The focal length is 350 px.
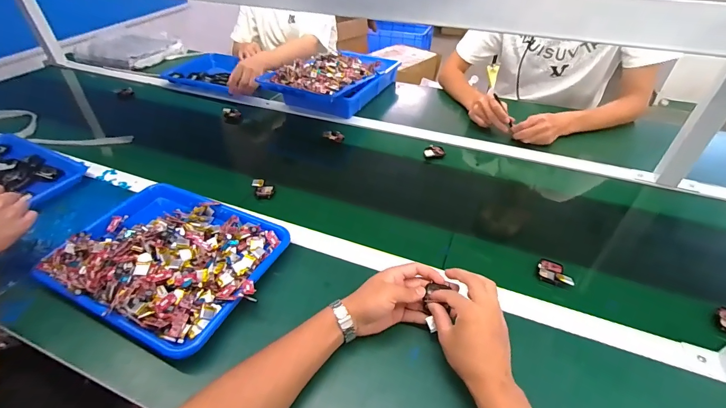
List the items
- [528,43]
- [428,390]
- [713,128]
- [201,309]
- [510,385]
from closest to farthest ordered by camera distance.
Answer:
[510,385] → [428,390] → [201,309] → [713,128] → [528,43]

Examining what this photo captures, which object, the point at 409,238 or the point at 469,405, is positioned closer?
the point at 469,405

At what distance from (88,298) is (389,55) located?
7.716ft

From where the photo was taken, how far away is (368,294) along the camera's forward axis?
1.502 ft

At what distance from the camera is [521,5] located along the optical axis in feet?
1.107

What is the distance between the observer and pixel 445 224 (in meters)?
1.331

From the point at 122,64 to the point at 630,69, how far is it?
1524mm

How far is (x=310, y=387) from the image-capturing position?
17.12 inches

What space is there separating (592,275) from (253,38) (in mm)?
1358

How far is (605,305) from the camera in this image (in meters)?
0.932

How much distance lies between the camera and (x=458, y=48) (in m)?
1.059

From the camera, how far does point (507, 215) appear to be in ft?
3.979

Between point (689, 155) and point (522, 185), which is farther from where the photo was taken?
point (522, 185)

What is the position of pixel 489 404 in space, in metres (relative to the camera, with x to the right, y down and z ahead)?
(0.130, 0.207, 0.367)

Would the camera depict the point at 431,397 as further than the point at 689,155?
No

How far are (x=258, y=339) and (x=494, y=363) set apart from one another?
330 mm

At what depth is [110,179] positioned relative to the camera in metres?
0.740

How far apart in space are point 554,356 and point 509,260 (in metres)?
0.821

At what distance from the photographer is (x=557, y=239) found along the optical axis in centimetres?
119.9

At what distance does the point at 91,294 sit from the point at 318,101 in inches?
24.53

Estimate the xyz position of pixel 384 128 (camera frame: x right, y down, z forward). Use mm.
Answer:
(60, -207, 977)

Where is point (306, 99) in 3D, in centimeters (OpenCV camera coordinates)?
(-14.8, -27.4, 92.6)

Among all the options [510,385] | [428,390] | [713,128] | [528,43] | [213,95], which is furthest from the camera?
[213,95]
